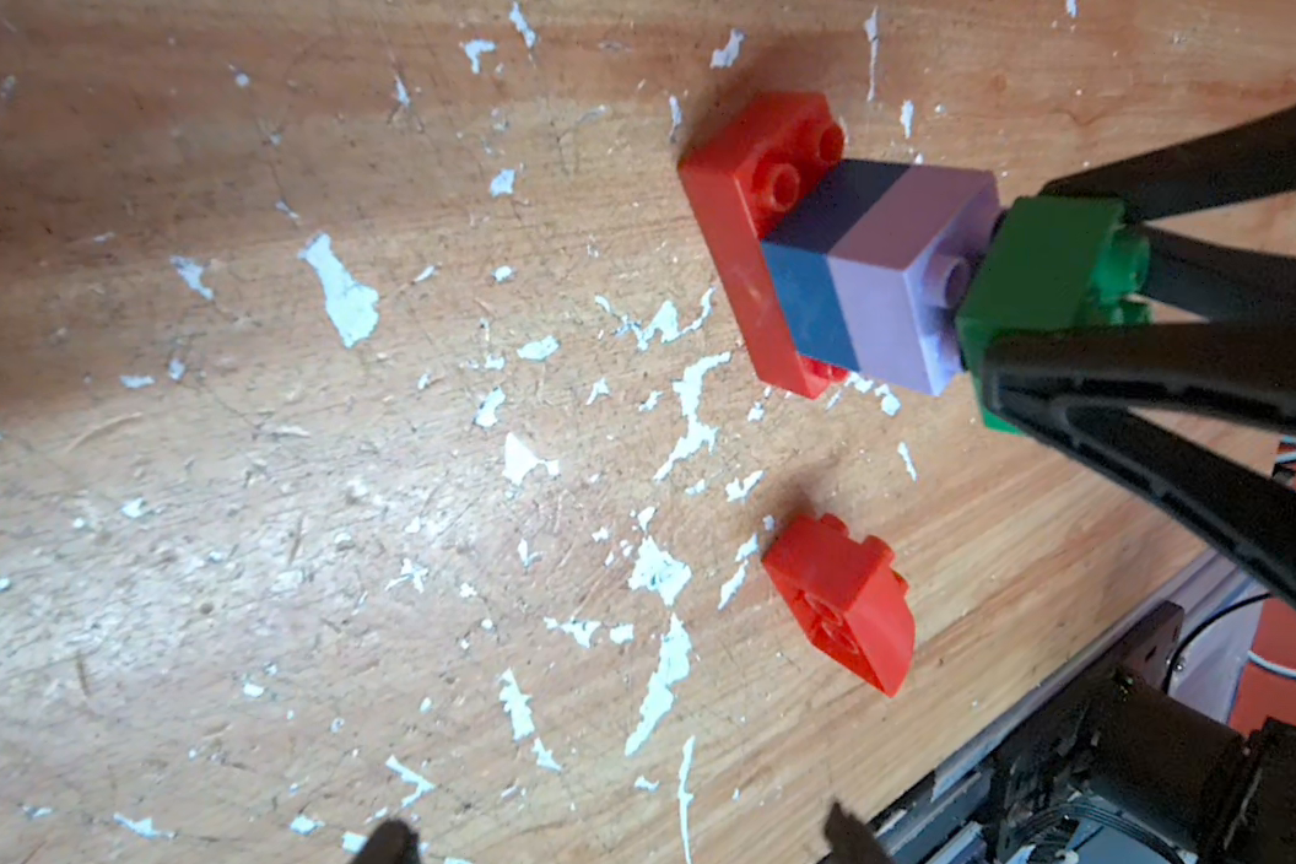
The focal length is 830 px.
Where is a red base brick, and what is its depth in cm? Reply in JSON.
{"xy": [748, 227], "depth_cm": 18.3}
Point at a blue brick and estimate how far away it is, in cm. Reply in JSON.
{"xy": [809, 276], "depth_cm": 17.8}
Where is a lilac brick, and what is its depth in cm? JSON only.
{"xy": [911, 276], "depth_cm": 15.8}
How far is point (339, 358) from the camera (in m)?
0.152
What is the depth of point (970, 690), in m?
0.359
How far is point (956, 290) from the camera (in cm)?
16.3
